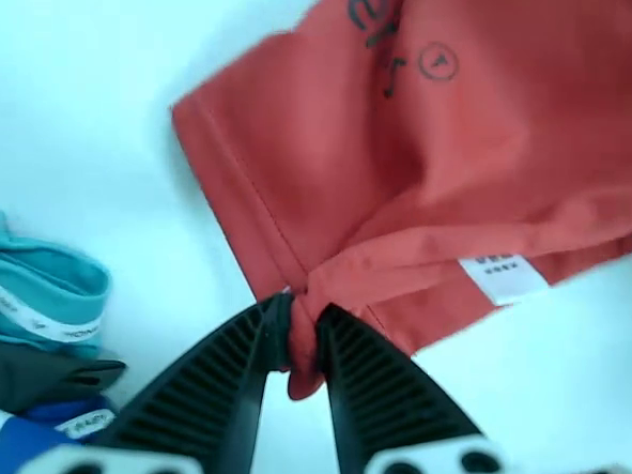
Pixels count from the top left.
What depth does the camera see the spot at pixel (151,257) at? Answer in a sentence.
Relative to the camera, the spot at pixel (151,257) sits at a depth of 20.9 centimeters.
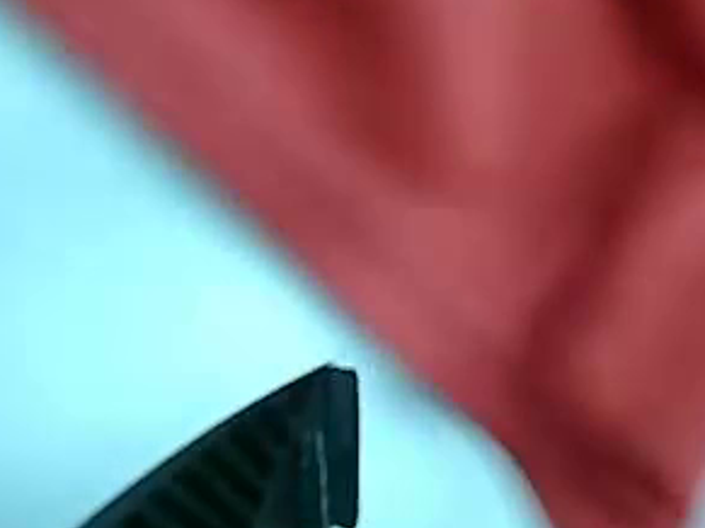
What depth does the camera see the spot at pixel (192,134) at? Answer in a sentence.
Relative to the camera, the spot at pixel (192,134) sits at a depth of 17.3 centimeters.
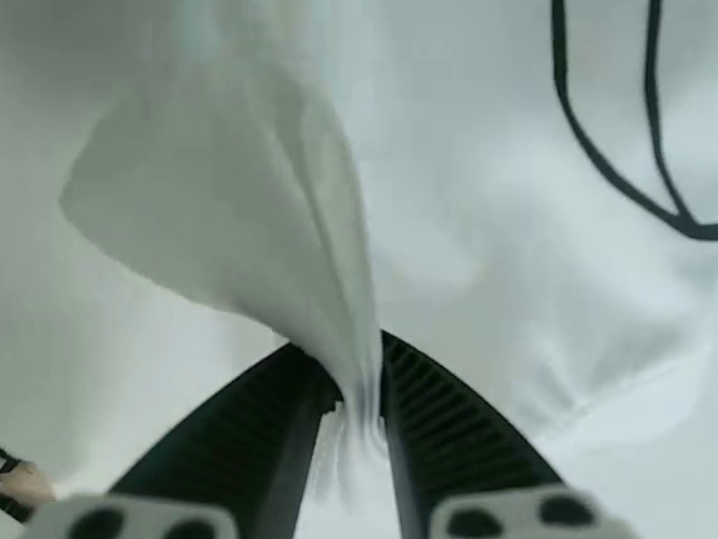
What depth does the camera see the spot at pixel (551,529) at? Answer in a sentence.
Relative to the camera, the spot at pixel (551,529) sits at a depth of 7.4 centimeters.
